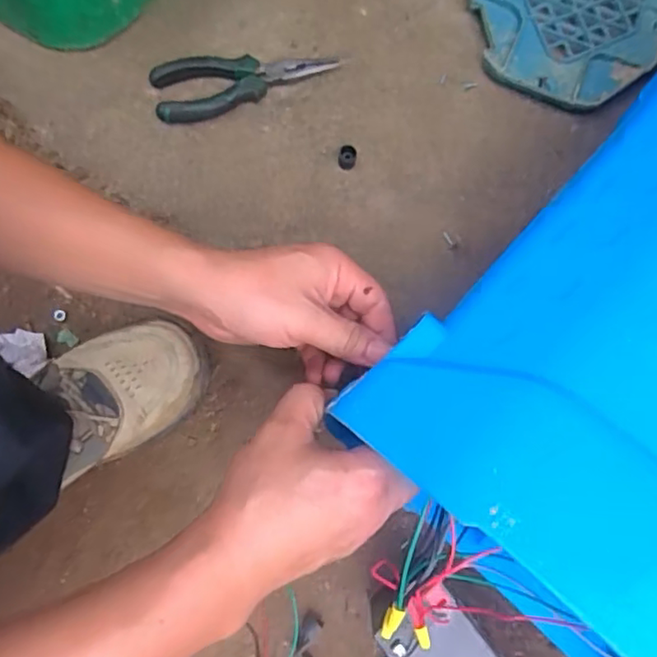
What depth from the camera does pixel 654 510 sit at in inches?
10.54

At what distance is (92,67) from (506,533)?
0.498 m

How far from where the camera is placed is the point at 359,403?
0.319m

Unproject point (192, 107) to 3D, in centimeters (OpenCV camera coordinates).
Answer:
(-11.2, -18.1, 49.7)

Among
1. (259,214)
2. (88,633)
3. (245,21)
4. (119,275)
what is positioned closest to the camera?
(88,633)

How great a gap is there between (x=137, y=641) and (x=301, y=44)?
1.563ft

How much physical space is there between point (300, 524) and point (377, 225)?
27.7 cm

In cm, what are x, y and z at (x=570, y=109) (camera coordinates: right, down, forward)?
(20.5, -18.5, 51.5)

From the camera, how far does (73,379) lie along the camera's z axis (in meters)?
0.518

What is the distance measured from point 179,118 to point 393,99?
181 mm

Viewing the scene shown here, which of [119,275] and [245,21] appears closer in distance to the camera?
[119,275]

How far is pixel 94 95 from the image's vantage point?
523 mm

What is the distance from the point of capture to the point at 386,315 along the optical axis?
384 millimetres

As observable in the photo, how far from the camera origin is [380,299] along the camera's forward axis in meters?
0.379

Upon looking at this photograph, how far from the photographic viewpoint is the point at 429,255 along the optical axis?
488mm

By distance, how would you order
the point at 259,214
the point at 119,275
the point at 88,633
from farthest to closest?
the point at 259,214
the point at 119,275
the point at 88,633

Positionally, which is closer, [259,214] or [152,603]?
[152,603]

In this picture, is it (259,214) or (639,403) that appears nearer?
(639,403)

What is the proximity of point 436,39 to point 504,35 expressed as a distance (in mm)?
58

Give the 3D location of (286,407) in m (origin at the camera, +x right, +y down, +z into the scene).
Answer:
(-0.022, 0.042, 0.327)

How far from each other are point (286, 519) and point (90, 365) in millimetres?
307

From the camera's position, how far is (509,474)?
0.273 meters

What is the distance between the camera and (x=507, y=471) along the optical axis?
274 millimetres
